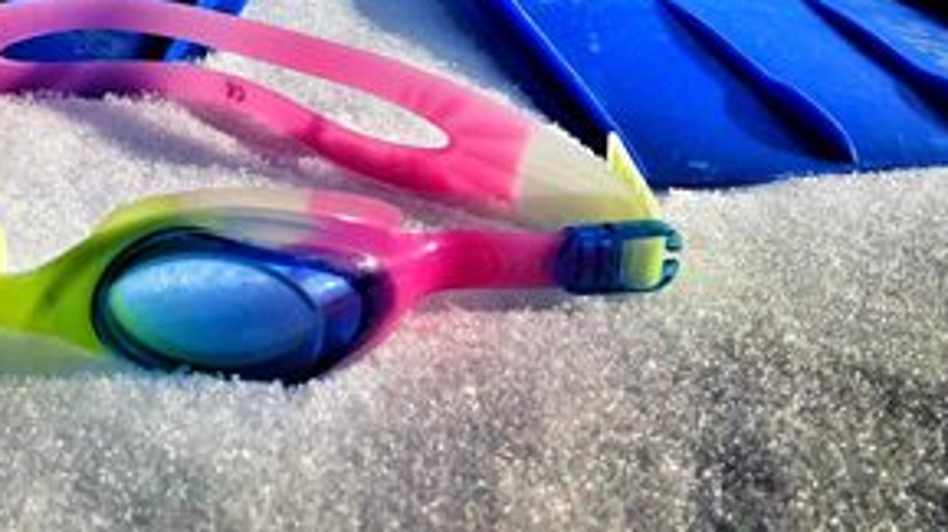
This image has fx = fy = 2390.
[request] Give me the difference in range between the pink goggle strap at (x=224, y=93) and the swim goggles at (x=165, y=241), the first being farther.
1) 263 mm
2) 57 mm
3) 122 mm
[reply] 3
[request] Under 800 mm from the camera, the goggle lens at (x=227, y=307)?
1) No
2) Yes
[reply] 2
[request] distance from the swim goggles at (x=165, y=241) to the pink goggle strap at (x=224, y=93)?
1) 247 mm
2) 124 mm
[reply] 2
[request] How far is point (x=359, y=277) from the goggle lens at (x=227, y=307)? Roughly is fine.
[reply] 23 mm.
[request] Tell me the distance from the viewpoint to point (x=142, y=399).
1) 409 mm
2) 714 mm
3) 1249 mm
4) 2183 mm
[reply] 1
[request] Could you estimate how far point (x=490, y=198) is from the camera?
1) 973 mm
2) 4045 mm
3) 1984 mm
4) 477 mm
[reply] 4
